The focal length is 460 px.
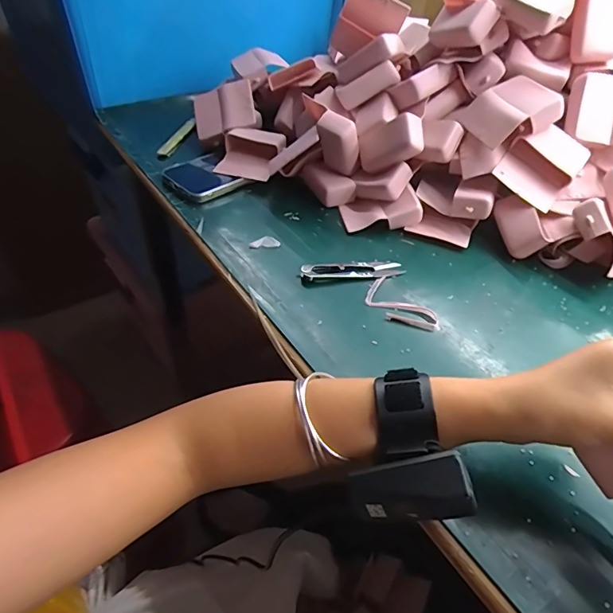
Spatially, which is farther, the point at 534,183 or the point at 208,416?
the point at 534,183

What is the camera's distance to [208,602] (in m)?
0.453

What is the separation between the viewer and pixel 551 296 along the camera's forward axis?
0.454 meters

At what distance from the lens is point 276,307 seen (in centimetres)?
41.4

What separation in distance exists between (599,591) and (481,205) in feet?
1.151

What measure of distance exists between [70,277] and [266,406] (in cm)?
96.7

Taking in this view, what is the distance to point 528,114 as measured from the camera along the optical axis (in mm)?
460

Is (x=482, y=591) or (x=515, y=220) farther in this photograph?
(x=515, y=220)

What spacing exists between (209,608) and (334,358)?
0.285m

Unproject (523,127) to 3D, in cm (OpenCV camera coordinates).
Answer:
(22.7, -18.7, 48.4)

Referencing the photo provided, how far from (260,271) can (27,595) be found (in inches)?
11.84

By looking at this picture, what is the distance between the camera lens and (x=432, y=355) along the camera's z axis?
38.9 cm

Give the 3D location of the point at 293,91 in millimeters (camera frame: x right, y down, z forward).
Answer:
(-17, -284, 611)

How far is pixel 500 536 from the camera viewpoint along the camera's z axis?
0.284 meters

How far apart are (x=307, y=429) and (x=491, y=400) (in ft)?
0.375

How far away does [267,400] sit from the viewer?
303 millimetres

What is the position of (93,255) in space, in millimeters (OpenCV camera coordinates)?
(-484, -115, 1050)

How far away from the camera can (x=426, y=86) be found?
0.505 m

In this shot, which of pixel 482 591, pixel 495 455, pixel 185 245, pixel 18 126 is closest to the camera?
pixel 482 591

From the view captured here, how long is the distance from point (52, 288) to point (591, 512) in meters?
1.145

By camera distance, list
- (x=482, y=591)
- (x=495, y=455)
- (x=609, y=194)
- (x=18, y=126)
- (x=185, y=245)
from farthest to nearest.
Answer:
(x=185, y=245)
(x=18, y=126)
(x=609, y=194)
(x=495, y=455)
(x=482, y=591)

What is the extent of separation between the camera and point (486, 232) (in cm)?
51.6

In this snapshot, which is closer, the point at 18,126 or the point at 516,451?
the point at 516,451
